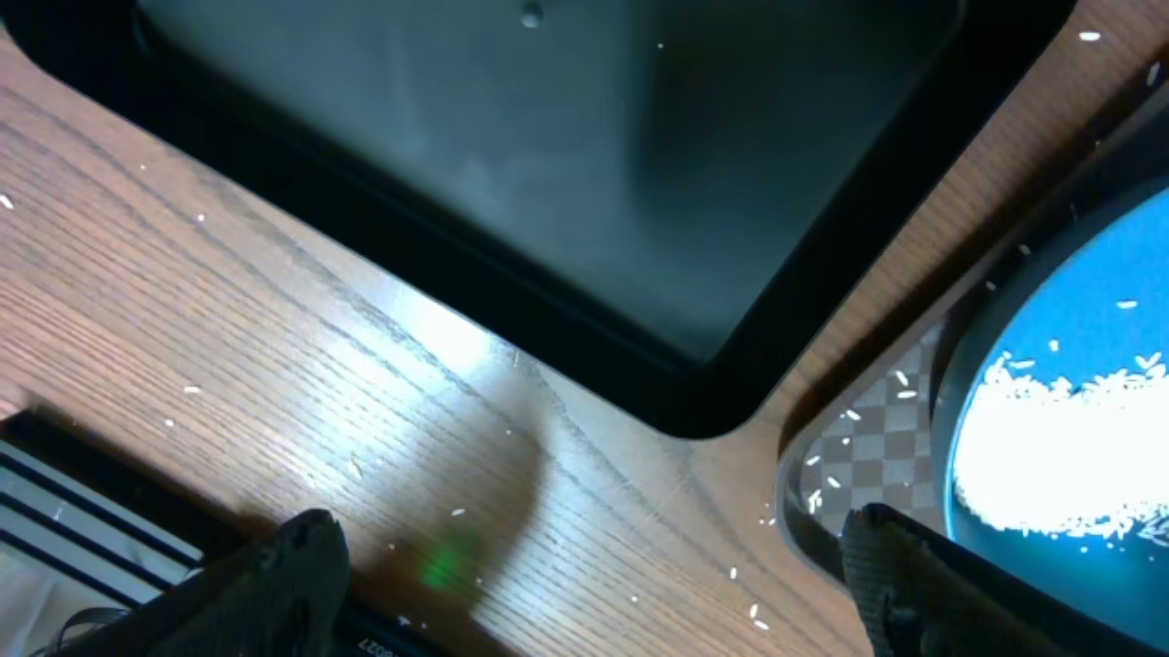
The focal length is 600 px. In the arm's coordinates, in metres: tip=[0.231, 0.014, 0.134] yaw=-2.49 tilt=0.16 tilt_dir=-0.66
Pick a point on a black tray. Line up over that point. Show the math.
Black tray: at (640, 172)
Where the gripper would land: (602, 307)
Error right in the image ≈ 0.013 m
Error up in the image ≈ 0.052 m
Image right, in the arm's axes = (cos(yaw), sin(yaw)) = (cos(-2.49), sin(-2.49)) = (-0.795, -0.606)
Image up, in the arm's axes = (-sin(yaw), cos(yaw)) = (0.606, -0.795)
Move = error right × image right + error up × image up = 0.013 × (-0.795, -0.606) + 0.052 × (0.606, -0.795) = (0.021, -0.049) m
Target = tip + move = (0.231, 0.014) + (0.021, -0.049) = (0.252, -0.035) m
Distance to move = √(0.021² + (-0.049)²) = 0.053 m
Lined up before moving (within 0.02 m)? 0.053 ≥ 0.02, so no
